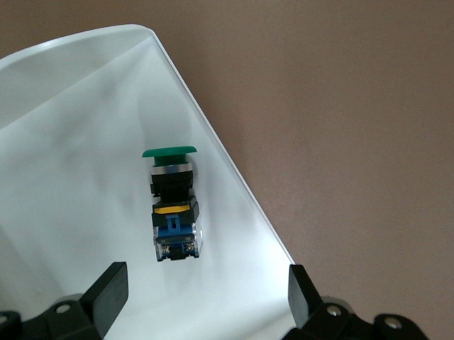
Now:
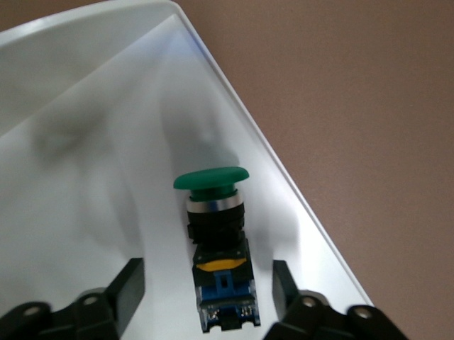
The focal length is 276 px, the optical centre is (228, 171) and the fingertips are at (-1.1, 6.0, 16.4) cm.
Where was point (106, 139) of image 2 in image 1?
[91, 128]
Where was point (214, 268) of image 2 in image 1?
[166, 212]
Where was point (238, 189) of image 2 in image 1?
[189, 160]
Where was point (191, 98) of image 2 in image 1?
[159, 98]
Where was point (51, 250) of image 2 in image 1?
[45, 207]
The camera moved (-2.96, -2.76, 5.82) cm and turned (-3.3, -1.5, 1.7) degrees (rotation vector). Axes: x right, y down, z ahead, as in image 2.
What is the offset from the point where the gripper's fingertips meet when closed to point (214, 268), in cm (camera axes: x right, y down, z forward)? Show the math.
In image 1: (166, 212)
Lens distortion: small
Without the rotation = (166, 212) rotated by (3.3, 1.5, -1.7) degrees = (175, 197)
Shift in y = 197 - 268 = -71 px
Pixels from centre = 197 - 171 = 26 px
Depth = (focal length * move down - pixels from centre * move ahead) / shift = (276 * (-2.76) - 26 * 5.82) / (-71) = (-761.76 - 151.32) / (-71) = -913.08 / (-71) = 12.9 cm
Right of the camera = (x - centre x) * depth / focal length = (214 - 228) * 12.9 / 276 = -0.7 cm
Down from the camera = (y - centre y) * depth / focal length = (268 - 171) * 12.9 / 276 = 4.5 cm
From the fingertips = (right, down, depth) - fingertips = (-0.7, 4.5, 12.9) - (-1.1, 6.0, 16.4) = (0.4, -1.5, -3.5) cm
Would closing now pinch that exact spot? maybe
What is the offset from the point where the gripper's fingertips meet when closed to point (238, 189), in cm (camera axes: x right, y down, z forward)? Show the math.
In image 1: (189, 160)
Lens distortion: small
Without the rotation = (189, 160) rotated by (3.3, 1.5, -1.7) degrees = (196, 145)
Shift in y = 145 - 189 = -44 px
Pixels from centre = 145 - 171 = -26 px
Depth = (focal length * move down - pixels from centre * move ahead) / shift = (276 * (-2.76) - (-26) * 5.82) / (-44) = (-761.76 - (-151.32)) / (-44) = -610.44 / (-44) = 13.9 cm
Right of the camera = (x - centre x) * depth / focal length = (238 - 228) * 13.9 / 276 = 0.5 cm
Down from the camera = (y - centre y) * depth / focal length = (189 - 171) * 13.9 / 276 = 0.9 cm
From the fingertips = (right, down, depth) - fingertips = (0.5, 0.9, 13.9) - (-1.1, 6.0, 16.4) = (1.6, -5.1, -2.5) cm
Would closing now pinch that exact spot? no
